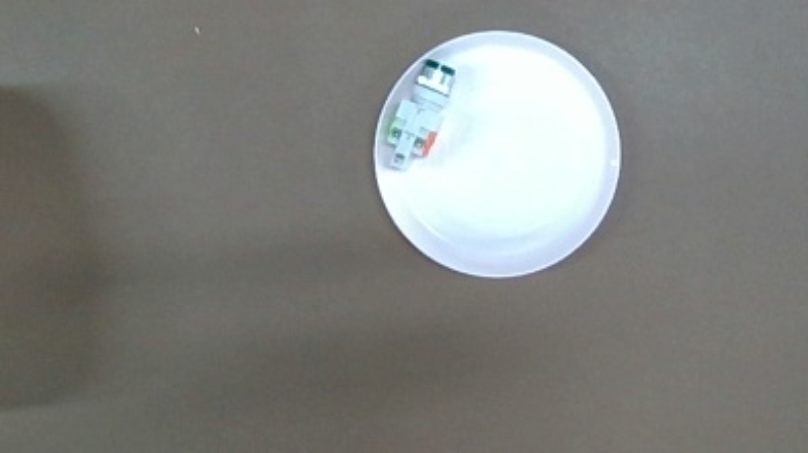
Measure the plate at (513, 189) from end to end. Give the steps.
Physical size ≈ 18.5 cm
Edges: (374, 153), (620, 153)
Size in pixels = 620 − 374 = 246 px
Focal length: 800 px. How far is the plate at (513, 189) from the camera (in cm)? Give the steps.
Depth = focal length × physical size / size in pixels = 800 × 18.5 / 246 = 60.2 cm
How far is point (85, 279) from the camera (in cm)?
63.0
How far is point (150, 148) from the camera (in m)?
0.620
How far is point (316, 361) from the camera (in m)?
0.629
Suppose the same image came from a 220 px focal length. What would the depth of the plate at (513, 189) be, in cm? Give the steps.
Depth = focal length × physical size / size in pixels = 220 × 18.5 / 246 = 16.5 cm
